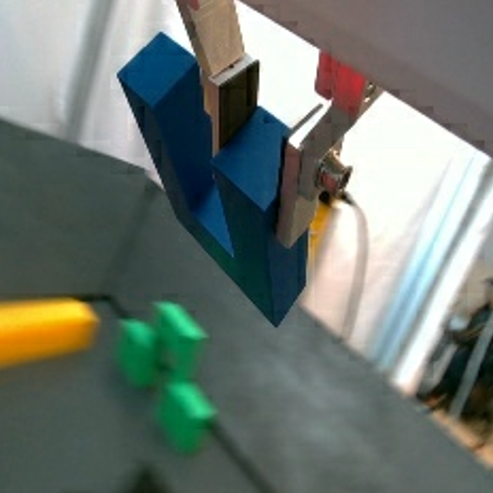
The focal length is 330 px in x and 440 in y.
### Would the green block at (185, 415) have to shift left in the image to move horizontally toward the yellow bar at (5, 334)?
Yes

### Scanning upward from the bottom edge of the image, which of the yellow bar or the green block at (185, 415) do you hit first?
The green block

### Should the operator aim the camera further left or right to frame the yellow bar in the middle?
Left

